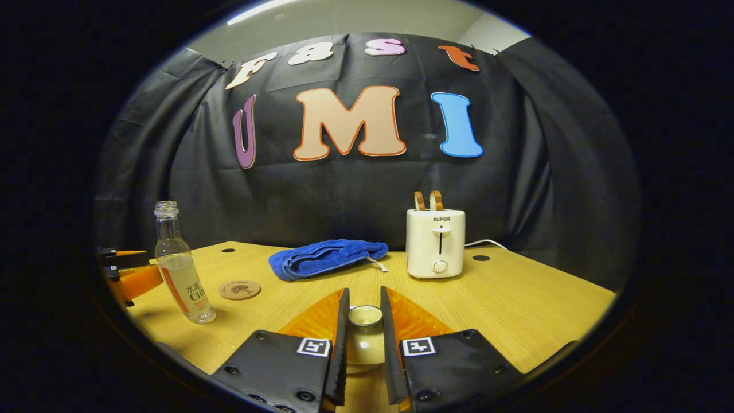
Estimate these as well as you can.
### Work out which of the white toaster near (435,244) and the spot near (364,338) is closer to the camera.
the spot near (364,338)

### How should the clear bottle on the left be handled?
Grip it gently and keep it upright

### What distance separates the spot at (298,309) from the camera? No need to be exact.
roughly 25 centimeters

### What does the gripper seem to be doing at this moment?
Grasping a small pale container

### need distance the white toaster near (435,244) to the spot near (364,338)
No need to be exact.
roughly 34 centimeters

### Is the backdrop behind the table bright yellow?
No, it's black

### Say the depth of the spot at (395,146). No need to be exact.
roughly 60 centimeters

